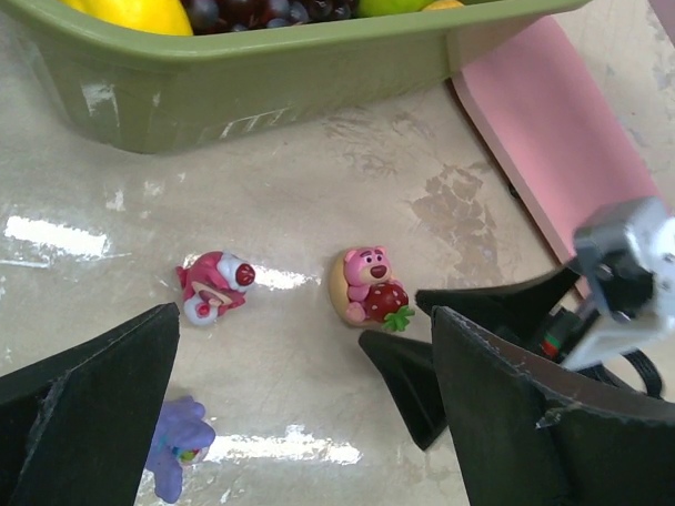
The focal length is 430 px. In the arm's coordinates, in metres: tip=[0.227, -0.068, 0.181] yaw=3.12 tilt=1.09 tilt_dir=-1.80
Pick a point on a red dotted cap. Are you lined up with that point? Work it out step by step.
Red dotted cap: pixel (244, 273)
Where the gripper would land if it went straight down: (218, 324)
Offset right in the picture ≈ 0.003 m
Offset up in the picture ≈ 0.028 m
Picture right, in the arm's axes = (cos(yaw), sin(yaw)) = (cos(3.12), sin(3.12)) = (-1.000, 0.022)
Picture up, in the arm's axes = (-sin(yaw), cos(yaw)) = (-0.022, -1.000)
Move = offset right × picture right + offset up × picture up = 0.003 × (-1.000, 0.022) + 0.028 × (-0.022, -1.000) = (-0.004, -0.028) m
Target = tip + move = (0.227, -0.068) + (-0.004, -0.028) = (0.223, -0.096) m
Distance to move = √((-0.004)² + (-0.028)²) = 0.028 m
Lined up (within 0.02 m)? 0.028 ≥ 0.02, so no
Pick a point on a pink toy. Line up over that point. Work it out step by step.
Pink toy: pixel (217, 281)
Where the gripper would land if it went straight down: (218, 324)
Offset right in the picture ≈ -0.011 m
Offset up in the picture ≈ 0.024 m
Picture right, in the arm's axes = (cos(yaw), sin(yaw)) = (cos(3.12), sin(3.12)) = (-1.000, 0.022)
Picture up, in the arm's axes = (-sin(yaw), cos(yaw)) = (-0.022, -1.000)
Move = offset right × picture right + offset up × picture up = -0.011 × (-1.000, 0.022) + 0.024 × (-0.022, -1.000) = (0.010, -0.024) m
Target = tip + move = (0.227, -0.068) + (0.010, -0.024) = (0.237, -0.092) m
Distance to move = √(0.010² + (-0.024)²) = 0.026 m
Already lined up (within 0.02 m)? 0.026 ≥ 0.02, so no
